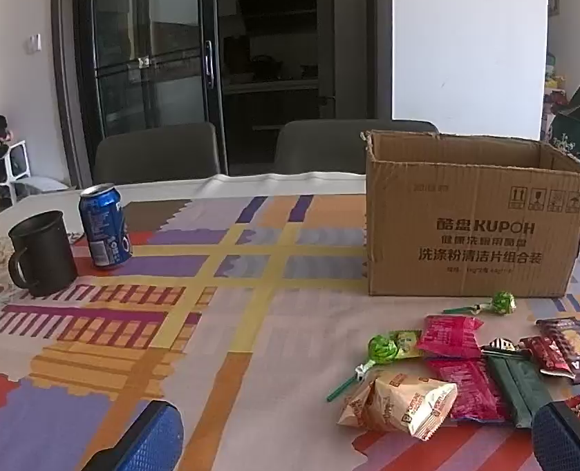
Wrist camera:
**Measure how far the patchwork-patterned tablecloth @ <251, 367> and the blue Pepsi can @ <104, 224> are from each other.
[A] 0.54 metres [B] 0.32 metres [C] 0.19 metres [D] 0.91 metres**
[B]

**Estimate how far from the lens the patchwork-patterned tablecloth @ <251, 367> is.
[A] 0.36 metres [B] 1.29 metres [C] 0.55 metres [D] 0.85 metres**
[A]

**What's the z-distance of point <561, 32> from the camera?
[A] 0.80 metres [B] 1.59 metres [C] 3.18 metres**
[C]

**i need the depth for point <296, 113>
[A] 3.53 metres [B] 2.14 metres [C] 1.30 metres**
[A]

